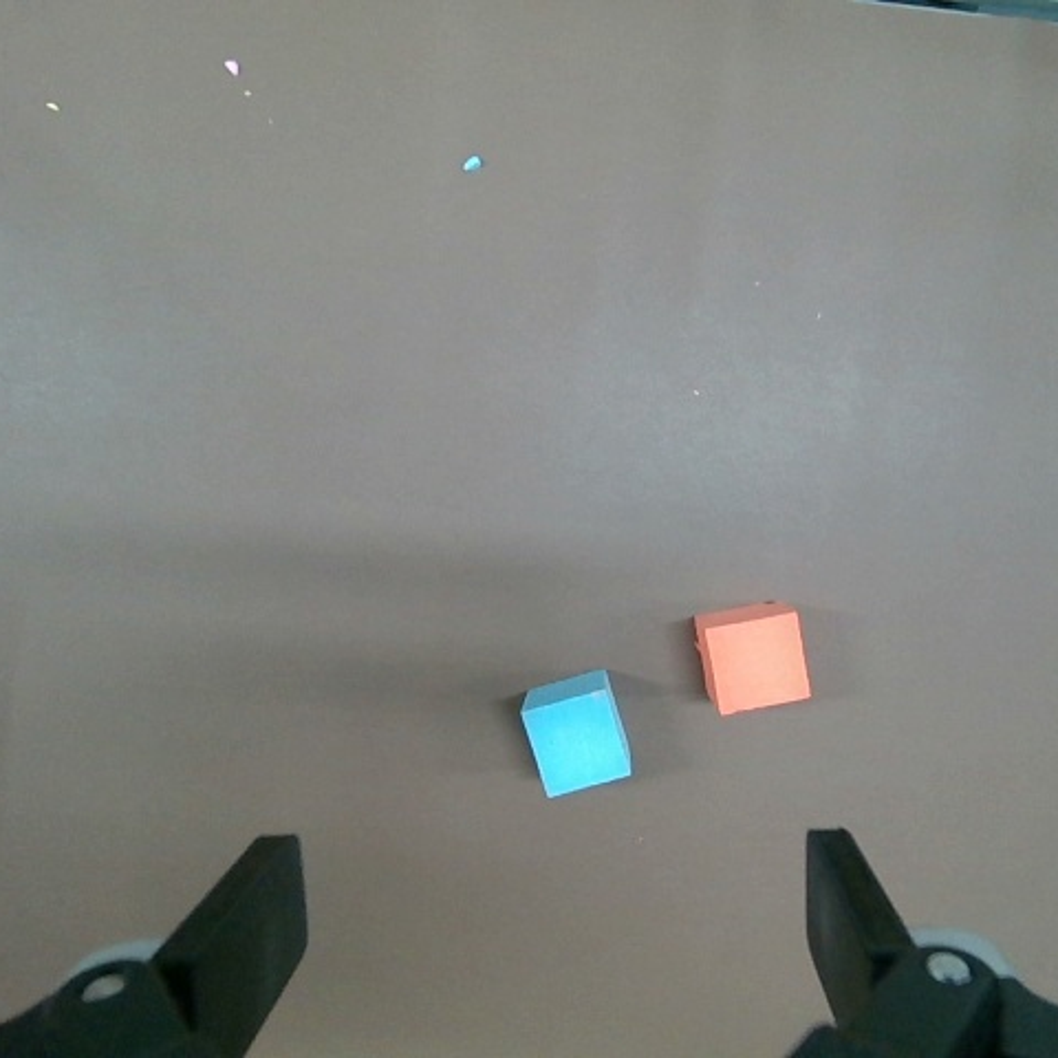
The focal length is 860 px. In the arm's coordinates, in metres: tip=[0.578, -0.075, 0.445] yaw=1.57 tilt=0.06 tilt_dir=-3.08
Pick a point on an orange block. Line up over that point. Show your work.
Orange block: at (752, 644)
Going straight down, the gripper lands at: (594, 577)
Error right in the picture ≈ 0.103 m
Error up in the picture ≈ -0.039 m
Picture right, in the arm's axes = (cos(yaw), sin(yaw)) = (cos(1.57), sin(1.57)) = (0.001, 1.000)
Picture up, in the arm's axes = (-sin(yaw), cos(yaw)) = (-1.000, 0.001)
Move = error right · picture right + error up · picture up = 0.103 · (0.001, 1.000) + (-0.039) · (-1.000, 0.001) = (0.039, 0.103) m
Target = tip + move = (0.578, -0.075) + (0.039, 0.103) = (0.617, 0.028) m
Length of the move = √(0.039² + 0.103²) = 0.110 m
Lined up to begin with (within 0.02 m)? 0.110 ≥ 0.02, so no
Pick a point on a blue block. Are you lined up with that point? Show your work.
Blue block: at (571, 715)
Going straight down, the gripper lands at: (594, 577)
Error right in the picture ≈ -0.016 m
Error up in the picture ≈ -0.085 m
Picture right, in the arm's axes = (cos(yaw), sin(yaw)) = (cos(1.57), sin(1.57)) = (0.001, 1.000)
Picture up, in the arm's axes = (-sin(yaw), cos(yaw)) = (-1.000, 0.001)
Move = error right · picture right + error up · picture up = -0.016 · (0.001, 1.000) + (-0.085) · (-1.000, 0.001) = (0.085, -0.016) m
Target = tip + move = (0.578, -0.075) + (0.085, -0.016) = (0.663, -0.091) m
Length of the move = √(0.085² + (-0.016)²) = 0.086 m
Lined up (within 0.02 m)? 0.086 ≥ 0.02, so no
